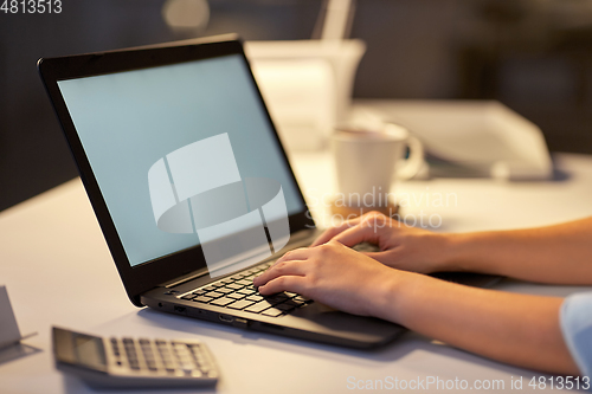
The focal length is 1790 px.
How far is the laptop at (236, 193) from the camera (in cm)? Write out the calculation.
Opposite edges: (38, 61), (400, 334)
Actual size ≈ 36.3 cm
Size in the image = sqrt((400 - 38)^2 + (334 - 61)^2) = 453 px
Depth = focal length * actual size / size in the image = 1790 * 36.3 / 453 = 143.4 cm
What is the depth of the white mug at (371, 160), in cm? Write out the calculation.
Opposite edges: (334, 160), (423, 160)
Actual size ≈ 8.1 cm
Size in the image = 423 - 334 = 89 px
Depth = focal length * actual size / size in the image = 1790 * 8.1 / 89 = 162.9 cm
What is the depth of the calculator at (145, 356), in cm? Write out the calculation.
Opposite edges: (53, 354), (218, 372)
Actual size ≈ 12.1 cm
Size in the image = sqrt((218 - 53)^2 + (372 - 354)^2) = 166 px
Depth = focal length * actual size / size in the image = 1790 * 12.1 / 166 = 130.5 cm
